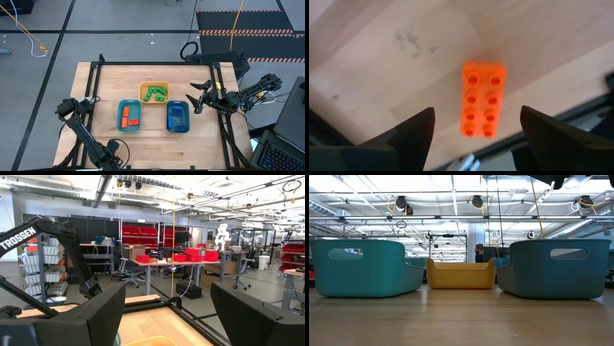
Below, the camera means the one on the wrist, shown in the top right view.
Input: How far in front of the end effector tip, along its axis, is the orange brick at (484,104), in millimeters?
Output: 30 millimeters
